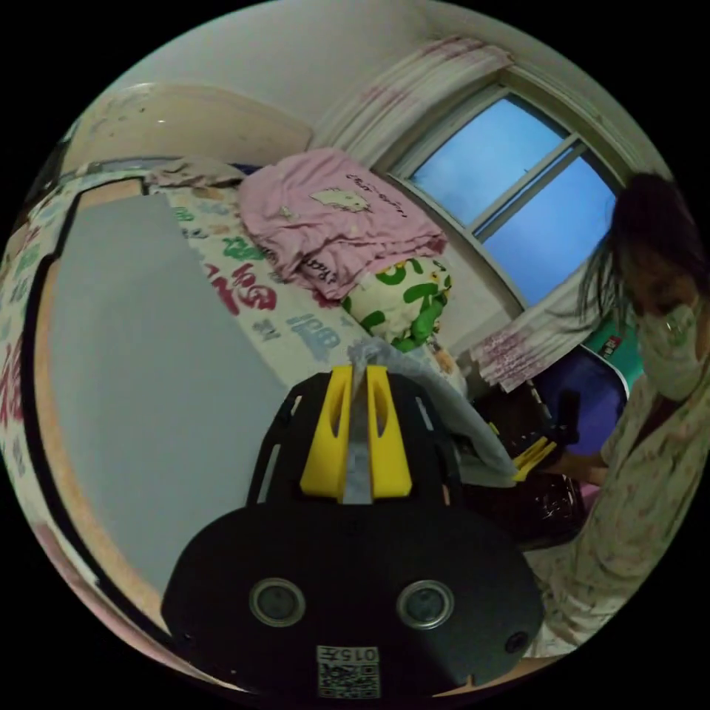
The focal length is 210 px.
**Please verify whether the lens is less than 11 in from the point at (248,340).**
no

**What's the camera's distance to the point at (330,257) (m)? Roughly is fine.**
about 0.82 m

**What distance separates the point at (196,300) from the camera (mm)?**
about 503 mm

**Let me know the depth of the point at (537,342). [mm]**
about 1158 mm

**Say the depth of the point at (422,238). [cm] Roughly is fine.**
about 101 cm

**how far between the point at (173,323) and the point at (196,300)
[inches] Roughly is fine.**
about 5 in

